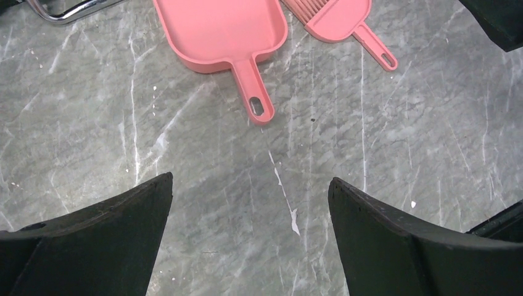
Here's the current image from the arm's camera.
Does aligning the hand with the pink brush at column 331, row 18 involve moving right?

yes

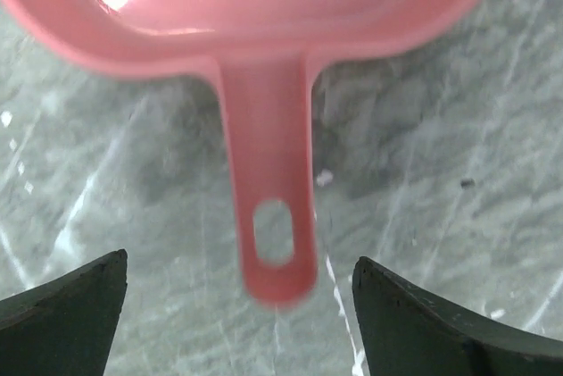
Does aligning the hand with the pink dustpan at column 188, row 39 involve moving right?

no

